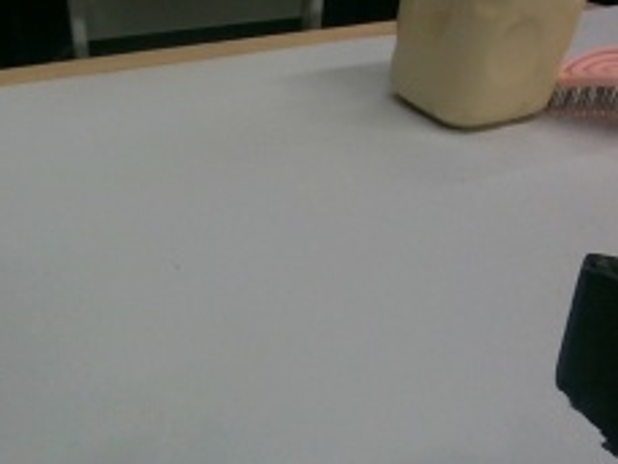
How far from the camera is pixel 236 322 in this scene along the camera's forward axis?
0.222 m

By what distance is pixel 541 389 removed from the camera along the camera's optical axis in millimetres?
213

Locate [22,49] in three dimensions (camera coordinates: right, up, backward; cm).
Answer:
(-78.5, 50.5, -151.7)

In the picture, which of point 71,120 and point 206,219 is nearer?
point 206,219

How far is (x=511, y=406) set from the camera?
0.672 feet

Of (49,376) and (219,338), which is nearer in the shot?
(49,376)

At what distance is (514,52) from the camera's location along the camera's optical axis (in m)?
0.355

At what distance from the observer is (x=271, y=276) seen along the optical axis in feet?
0.808

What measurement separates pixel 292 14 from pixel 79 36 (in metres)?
0.688

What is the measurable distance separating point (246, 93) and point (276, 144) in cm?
8.1

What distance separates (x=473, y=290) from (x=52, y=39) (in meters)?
1.659

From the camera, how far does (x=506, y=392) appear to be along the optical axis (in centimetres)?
20.9

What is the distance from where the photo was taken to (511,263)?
0.271 meters

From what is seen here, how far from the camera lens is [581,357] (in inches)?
3.70

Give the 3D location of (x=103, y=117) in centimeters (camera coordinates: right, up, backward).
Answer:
(-13.1, 7.4, -36.0)

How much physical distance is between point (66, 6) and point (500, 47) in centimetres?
155.9

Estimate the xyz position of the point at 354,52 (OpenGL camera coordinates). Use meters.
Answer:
(0.035, 0.147, -0.496)

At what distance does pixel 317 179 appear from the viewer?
31.7cm

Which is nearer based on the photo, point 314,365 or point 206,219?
point 314,365

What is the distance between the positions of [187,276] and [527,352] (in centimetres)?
13.3

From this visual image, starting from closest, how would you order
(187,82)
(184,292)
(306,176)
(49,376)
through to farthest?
(49,376) → (184,292) → (306,176) → (187,82)

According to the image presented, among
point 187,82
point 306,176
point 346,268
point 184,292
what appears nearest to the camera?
point 184,292

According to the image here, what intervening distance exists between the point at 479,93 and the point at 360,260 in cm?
15.8
